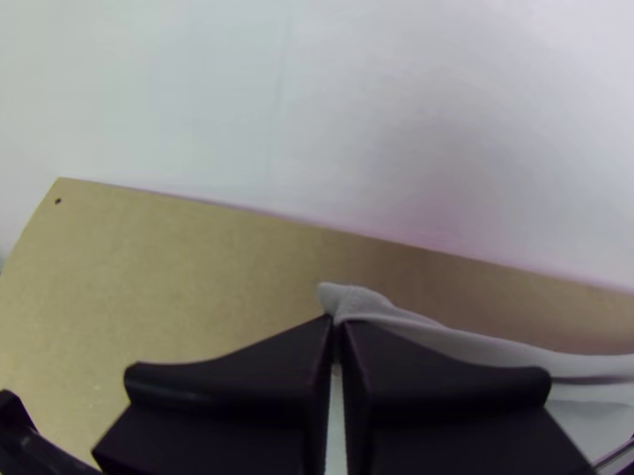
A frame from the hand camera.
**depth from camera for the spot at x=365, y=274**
Roughly 20.4 centimetres

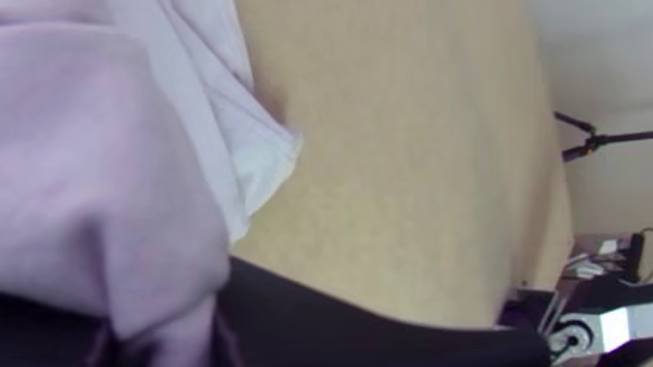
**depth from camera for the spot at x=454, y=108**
Roughly 48.8 centimetres

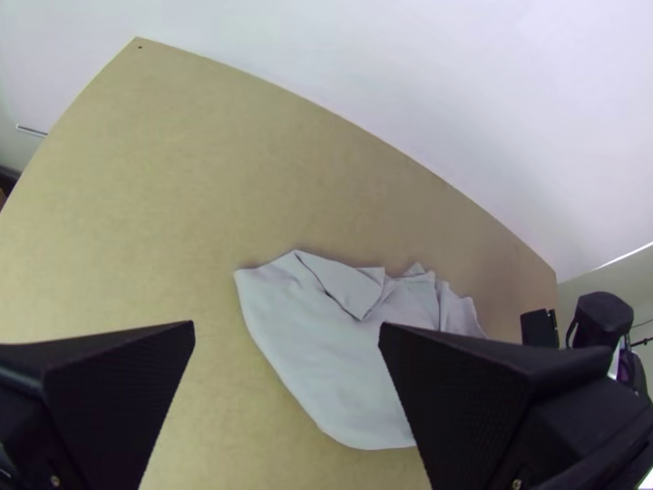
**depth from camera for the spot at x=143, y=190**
Roughly 29.3 centimetres

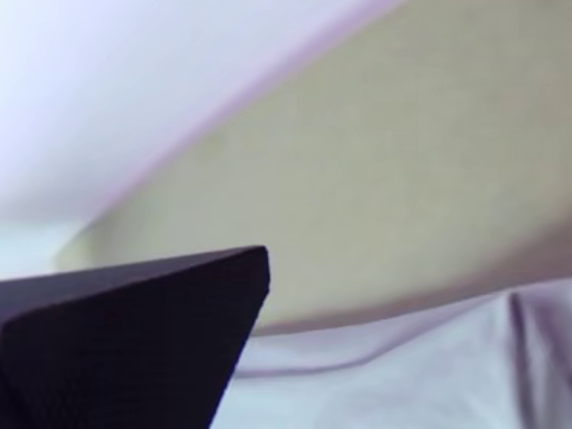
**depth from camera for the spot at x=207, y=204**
Roughly 43.4 centimetres

